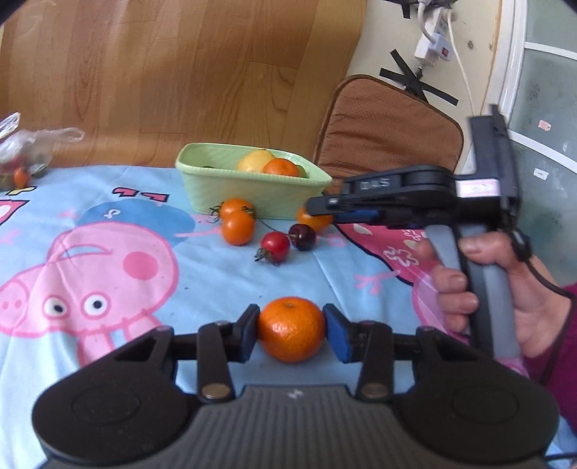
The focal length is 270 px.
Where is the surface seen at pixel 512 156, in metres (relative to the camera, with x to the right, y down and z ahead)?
(0.138, -0.058, 0.122)

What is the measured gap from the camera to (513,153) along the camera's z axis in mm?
122

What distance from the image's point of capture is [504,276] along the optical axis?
141 mm

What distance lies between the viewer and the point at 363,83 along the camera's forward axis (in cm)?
42.8

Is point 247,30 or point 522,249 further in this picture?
point 247,30

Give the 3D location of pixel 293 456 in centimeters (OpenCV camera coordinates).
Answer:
(0.0, 3.7, 3.8)

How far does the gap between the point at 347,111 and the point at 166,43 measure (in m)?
0.350

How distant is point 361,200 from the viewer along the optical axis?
7.38 inches

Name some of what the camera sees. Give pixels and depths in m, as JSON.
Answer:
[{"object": "cloth", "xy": [216, 281], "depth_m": 0.189}, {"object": "cherry", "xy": [303, 236], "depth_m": 0.247}, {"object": "mandarin", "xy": [291, 328], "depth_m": 0.131}, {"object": "bowl", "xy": [252, 191], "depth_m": 0.260}]

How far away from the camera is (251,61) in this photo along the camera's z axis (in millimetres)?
363

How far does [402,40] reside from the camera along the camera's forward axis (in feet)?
1.287

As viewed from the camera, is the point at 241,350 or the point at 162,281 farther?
the point at 162,281

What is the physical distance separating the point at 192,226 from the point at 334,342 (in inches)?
7.07

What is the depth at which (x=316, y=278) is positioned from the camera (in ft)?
0.718

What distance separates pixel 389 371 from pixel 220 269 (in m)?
0.159

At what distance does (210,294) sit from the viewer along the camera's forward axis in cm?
17.6

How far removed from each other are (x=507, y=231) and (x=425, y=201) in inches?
2.52
